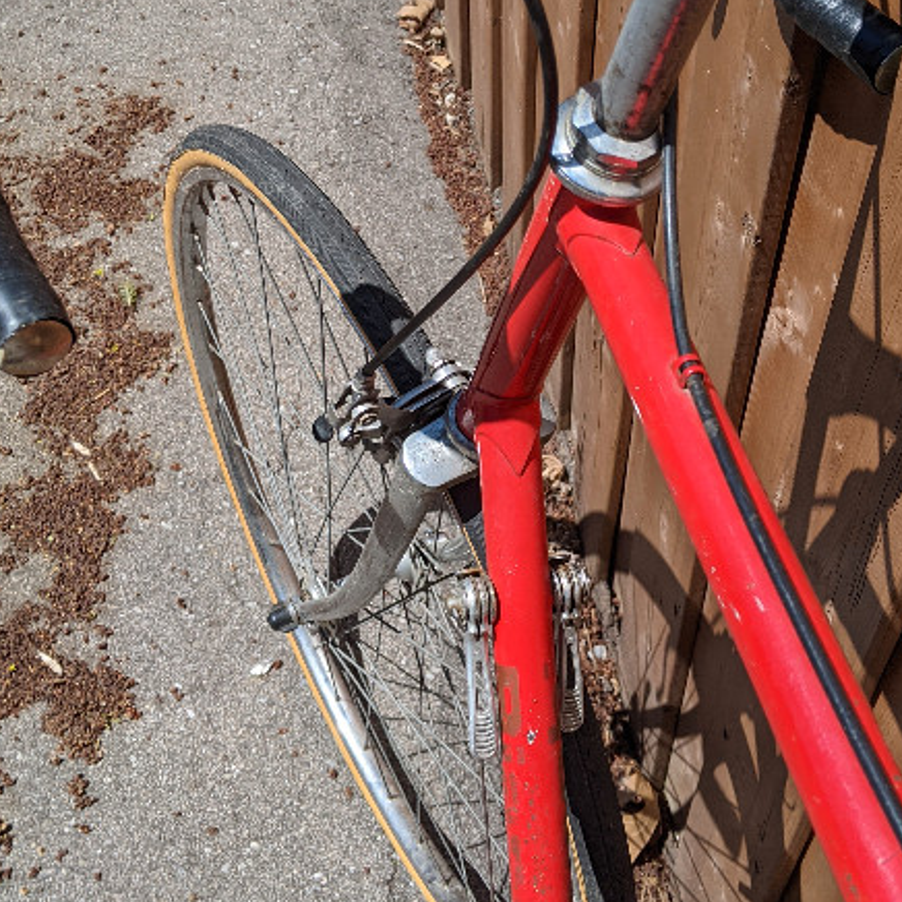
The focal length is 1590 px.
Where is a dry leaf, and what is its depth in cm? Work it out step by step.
Pixel: (638, 809)
Edges: (632, 764), (642, 853)
Span in pixels = sqrt((642 - 632)**2 + (853 - 764)**2) = 90 px
Real span ~ 5.6 cm
Distance from the camera = focal length * real span / span in pixels = 1590 * 5.6 / 90 = 98.9 cm
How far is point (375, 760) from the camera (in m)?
0.996
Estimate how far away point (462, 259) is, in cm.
135.8
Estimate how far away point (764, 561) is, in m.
0.526
